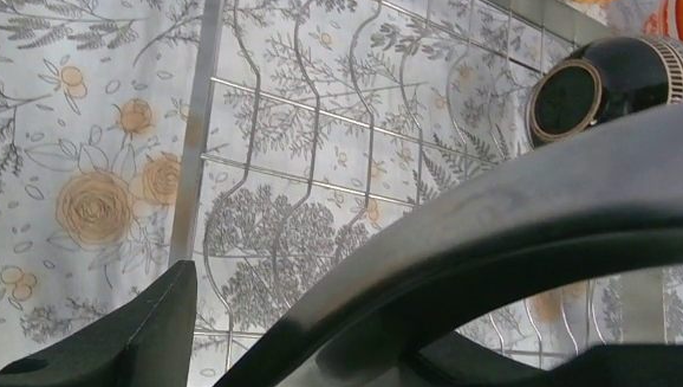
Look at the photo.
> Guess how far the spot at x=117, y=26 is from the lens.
That's 27 centimeters.
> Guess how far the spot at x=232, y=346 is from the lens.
That's 29 centimeters.
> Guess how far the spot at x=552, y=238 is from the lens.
That's 6 centimeters.
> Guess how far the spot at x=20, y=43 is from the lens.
That's 24 centimeters.
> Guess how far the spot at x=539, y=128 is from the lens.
That's 34 centimeters.
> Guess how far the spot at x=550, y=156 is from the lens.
That's 7 centimeters.
